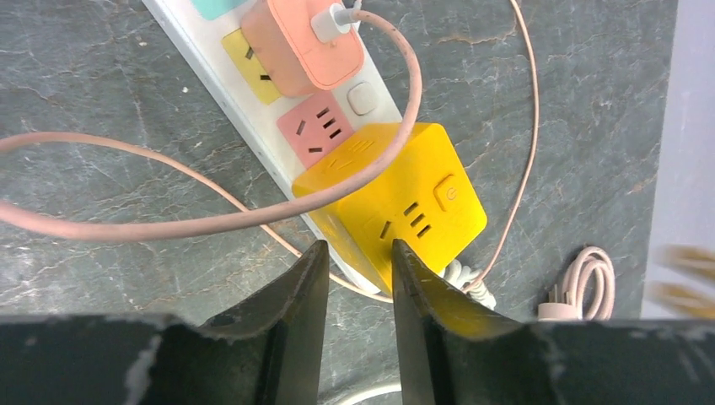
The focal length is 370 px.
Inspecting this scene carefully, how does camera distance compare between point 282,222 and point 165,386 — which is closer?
point 165,386

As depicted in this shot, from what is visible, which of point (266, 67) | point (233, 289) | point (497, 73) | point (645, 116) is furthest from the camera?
point (645, 116)

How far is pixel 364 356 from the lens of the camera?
0.263 m

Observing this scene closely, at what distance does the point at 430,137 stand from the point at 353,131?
0.060 metres

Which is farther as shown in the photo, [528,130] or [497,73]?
[528,130]

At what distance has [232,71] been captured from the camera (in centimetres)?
16.5

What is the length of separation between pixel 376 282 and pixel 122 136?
138mm

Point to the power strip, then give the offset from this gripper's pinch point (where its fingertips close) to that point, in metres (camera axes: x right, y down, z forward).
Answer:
(364, 99), offset (0.003, -0.075, 0.048)

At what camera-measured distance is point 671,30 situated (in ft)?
1.347

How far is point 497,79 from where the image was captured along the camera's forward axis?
28.7cm

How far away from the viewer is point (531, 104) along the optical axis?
0.312 m

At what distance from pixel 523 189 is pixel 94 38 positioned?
313mm

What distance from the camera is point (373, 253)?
14.6 centimetres

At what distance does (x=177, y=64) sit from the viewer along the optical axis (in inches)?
7.03

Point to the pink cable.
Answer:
(168, 224)

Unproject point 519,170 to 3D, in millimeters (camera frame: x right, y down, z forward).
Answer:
(136, -29, 316)

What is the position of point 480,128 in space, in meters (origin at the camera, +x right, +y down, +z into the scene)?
(0.092, -0.059, 0.286)

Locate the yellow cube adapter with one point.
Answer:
[397, 198]

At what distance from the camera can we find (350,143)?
7.38 inches

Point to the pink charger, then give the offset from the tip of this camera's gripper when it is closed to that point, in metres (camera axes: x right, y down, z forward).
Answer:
(295, 45), offset (-0.023, -0.077, -0.013)

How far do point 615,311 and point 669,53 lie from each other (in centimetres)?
31.1
